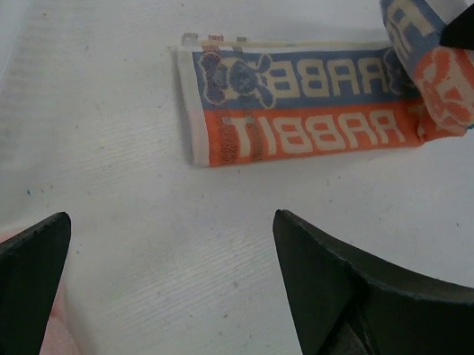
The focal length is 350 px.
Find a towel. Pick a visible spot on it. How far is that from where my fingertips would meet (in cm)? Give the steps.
Where the fingertips would meet: pixel (172, 215), depth ≈ 14.8 cm
Towel: pixel (263, 101), depth ≈ 35.1 cm
Forward = object depth - fingertip depth = 35.1 - 14.8 = 20.3 cm
Right of the fingertips ≈ 7.9 cm
Down from the fingertips ≈ -8.1 cm
Distance = sqrt(forward^2 + right^2 + down^2) = sqrt(20.3^2 + 7.9^2 + (-8.1)^2) = 23.2 cm
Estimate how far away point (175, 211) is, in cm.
31.7
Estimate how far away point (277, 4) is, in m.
0.376
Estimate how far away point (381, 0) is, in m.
0.281
